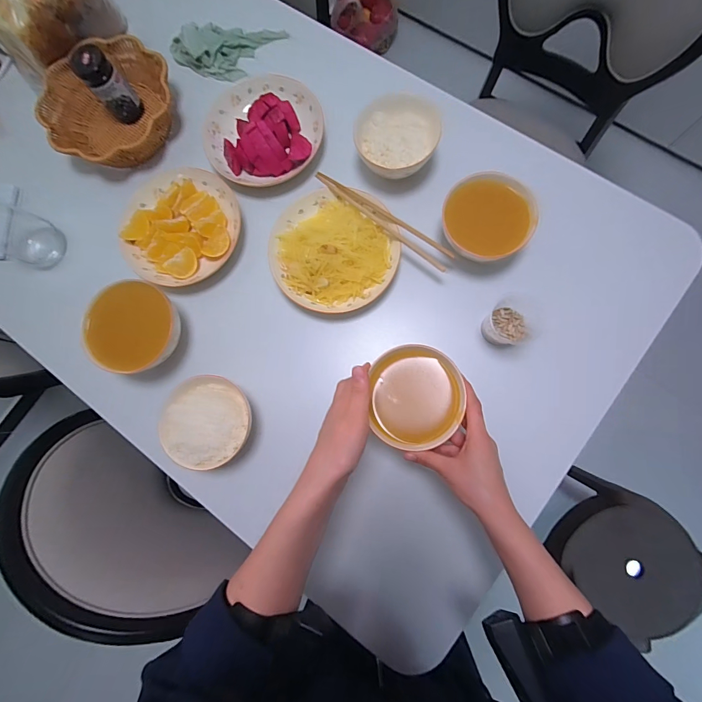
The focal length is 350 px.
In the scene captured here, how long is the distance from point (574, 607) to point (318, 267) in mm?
503

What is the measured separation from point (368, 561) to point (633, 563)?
706mm

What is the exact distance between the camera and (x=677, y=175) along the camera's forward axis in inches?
60.59

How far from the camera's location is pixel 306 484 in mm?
326

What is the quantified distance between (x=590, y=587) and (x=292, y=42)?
132.9cm

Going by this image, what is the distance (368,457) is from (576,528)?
632mm

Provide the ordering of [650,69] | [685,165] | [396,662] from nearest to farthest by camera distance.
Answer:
[396,662] < [650,69] < [685,165]

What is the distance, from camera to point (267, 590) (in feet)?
1.004

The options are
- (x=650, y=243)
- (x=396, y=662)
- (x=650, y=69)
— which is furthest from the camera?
(x=650, y=69)

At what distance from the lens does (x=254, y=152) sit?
0.578 meters

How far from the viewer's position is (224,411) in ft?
1.707

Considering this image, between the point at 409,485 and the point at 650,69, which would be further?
the point at 650,69

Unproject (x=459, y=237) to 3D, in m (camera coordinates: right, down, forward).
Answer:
(0.160, -0.167, 0.517)

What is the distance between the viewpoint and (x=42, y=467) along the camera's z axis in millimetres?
545

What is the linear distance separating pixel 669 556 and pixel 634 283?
26.51 inches

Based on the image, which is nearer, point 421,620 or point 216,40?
point 421,620

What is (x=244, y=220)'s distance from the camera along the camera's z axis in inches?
25.02

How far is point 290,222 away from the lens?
0.579 m

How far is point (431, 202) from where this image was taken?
624 mm

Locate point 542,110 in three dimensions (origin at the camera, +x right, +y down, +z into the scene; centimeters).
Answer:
(53.6, -67.2, 97.8)

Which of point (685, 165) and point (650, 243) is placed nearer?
point (650, 243)

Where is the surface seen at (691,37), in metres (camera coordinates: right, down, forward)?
(0.667, -0.613, 0.685)

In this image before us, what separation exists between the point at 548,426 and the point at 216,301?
596mm
